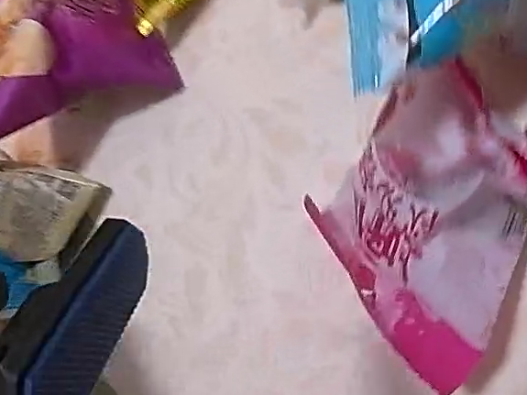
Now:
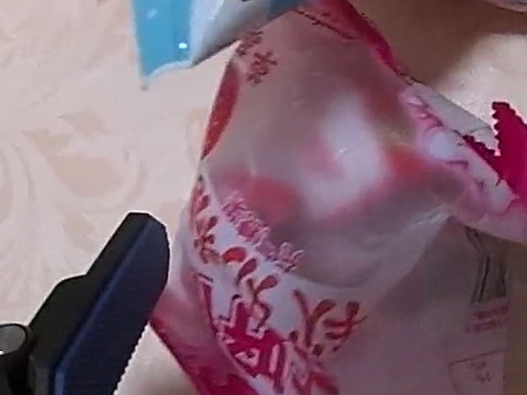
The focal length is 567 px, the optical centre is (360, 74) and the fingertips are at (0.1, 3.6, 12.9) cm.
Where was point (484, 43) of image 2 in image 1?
out of view
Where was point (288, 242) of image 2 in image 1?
[412, 181]
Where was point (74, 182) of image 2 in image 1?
[277, 144]
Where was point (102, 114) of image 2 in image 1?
[301, 102]
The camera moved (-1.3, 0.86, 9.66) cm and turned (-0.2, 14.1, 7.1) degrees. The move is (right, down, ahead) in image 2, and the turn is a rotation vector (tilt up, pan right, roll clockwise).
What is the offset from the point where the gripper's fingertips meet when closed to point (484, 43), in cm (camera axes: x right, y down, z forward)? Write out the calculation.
Match in image 1: out of view, so can't triangulate
Estimated depth ≈ 14.3 cm
Right of the camera = (x - centre x) · depth / focal length = (484 - 360) · 14.3 / 567 = 3.1 cm
Down from the camera = (y - centre y) · depth / focal length = (43 - 74) · 14.3 / 567 = -0.8 cm
From the fingertips = (right, down, depth) - fingertips = (3.1, -0.8, 14.3) - (0.1, 3.6, 12.9) = (3.0, -4.4, 1.4) cm
Is that point where the fingertips would close? no
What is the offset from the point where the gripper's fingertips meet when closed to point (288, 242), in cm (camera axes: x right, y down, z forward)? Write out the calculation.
Match in image 1: (412, 181)
Lens distortion: small
Without the rotation = (412, 181) rotated by (0.2, -14.1, -7.1) degrees = (285, 181)
Parallax in y = 181 - 242 = -61 px
Pixels from centre = 181 - 74 = 107 px
Depth = (focal length · move down - pixels from centre · move ahead) / parallax = (567 · 0.86 - 107 · 9.66) / (-61) = (487.62 - 1033.62) / (-61) = -546 / (-61) = 9.0 cm
Right of the camera ≈ -1.2 cm
Down from the camera ≈ 2.8 cm
From the fingertips = (right, down, depth) - fingertips = (-1.2, 2.8, 9.0) - (0.1, 3.6, 12.9) = (-1.3, -0.8, -3.9) cm
Is that point where the fingertips would close? no
